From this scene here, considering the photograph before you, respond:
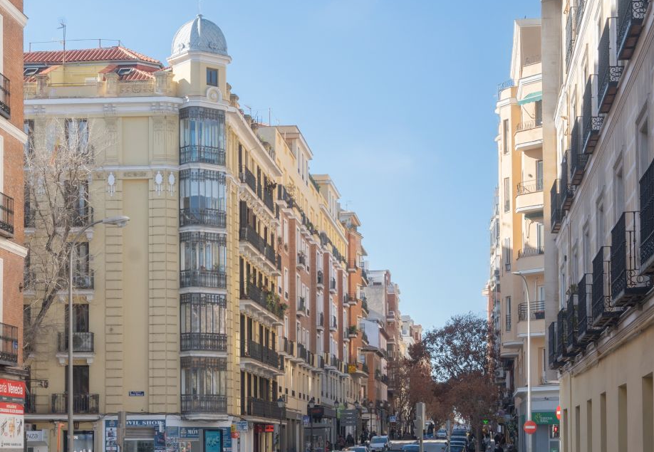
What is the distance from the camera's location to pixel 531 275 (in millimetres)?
60783

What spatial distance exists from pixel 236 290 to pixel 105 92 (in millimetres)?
12045

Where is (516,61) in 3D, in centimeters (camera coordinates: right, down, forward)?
(972, -843, 6612)

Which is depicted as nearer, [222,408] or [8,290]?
[8,290]

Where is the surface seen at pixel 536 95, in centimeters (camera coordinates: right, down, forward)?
(943, -586, 5806)

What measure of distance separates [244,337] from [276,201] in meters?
14.3

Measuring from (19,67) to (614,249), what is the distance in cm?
2131

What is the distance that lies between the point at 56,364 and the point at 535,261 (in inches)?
901

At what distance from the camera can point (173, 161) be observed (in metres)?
60.3

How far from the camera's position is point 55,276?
49.6 metres

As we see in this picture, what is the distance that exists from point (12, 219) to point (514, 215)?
35.1 m

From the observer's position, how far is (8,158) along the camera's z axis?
3487cm

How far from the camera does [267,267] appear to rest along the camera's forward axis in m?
73.9

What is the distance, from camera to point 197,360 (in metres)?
59.7

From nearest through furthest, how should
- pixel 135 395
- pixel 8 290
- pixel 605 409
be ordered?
pixel 605 409 < pixel 8 290 < pixel 135 395

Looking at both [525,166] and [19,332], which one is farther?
[525,166]

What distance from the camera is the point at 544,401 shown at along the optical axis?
215 ft

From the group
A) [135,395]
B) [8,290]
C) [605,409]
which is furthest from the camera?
[135,395]

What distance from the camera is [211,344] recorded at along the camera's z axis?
60286 mm

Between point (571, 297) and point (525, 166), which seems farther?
point (525, 166)

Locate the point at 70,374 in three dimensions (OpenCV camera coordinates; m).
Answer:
(-6.94, 4.01, 34.44)

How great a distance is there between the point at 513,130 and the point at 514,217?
4.40 metres

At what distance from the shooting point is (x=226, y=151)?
202ft
